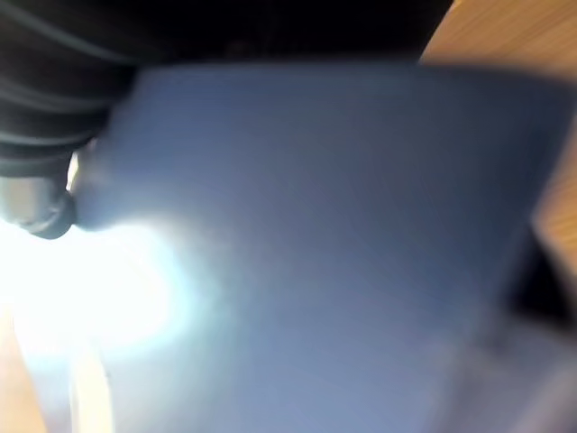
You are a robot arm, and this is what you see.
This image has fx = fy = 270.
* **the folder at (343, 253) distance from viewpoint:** 7 centimetres.
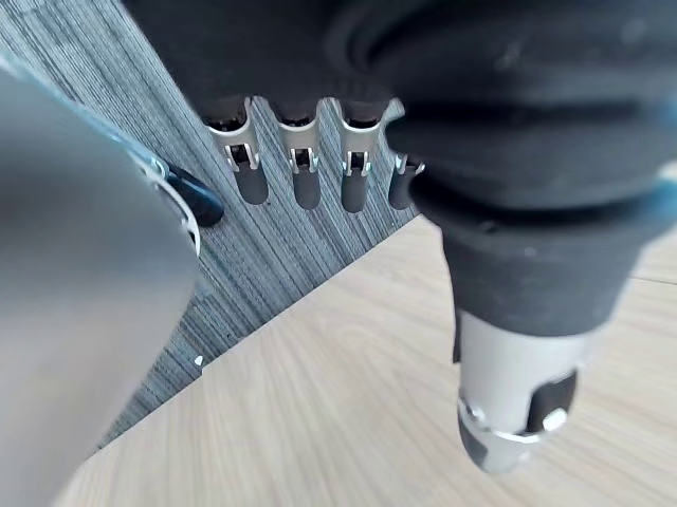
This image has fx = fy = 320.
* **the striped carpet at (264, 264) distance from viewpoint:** 63 centimetres.
